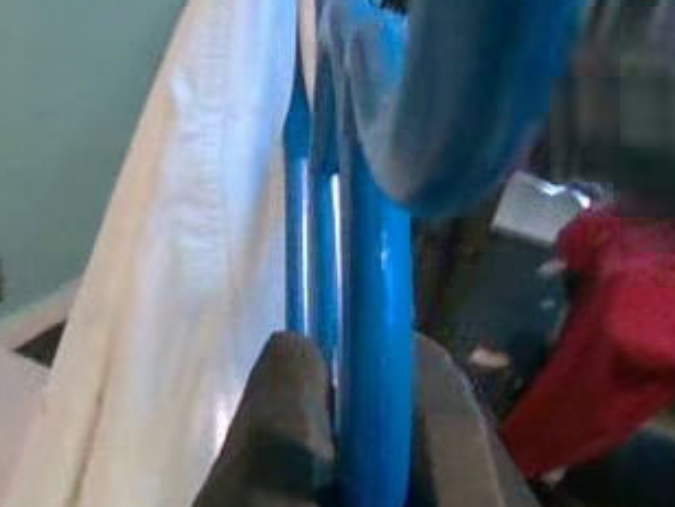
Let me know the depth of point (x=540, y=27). about 8.5 centimetres
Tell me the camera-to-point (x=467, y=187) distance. about 7.7 centimetres
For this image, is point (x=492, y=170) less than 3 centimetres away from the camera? nope
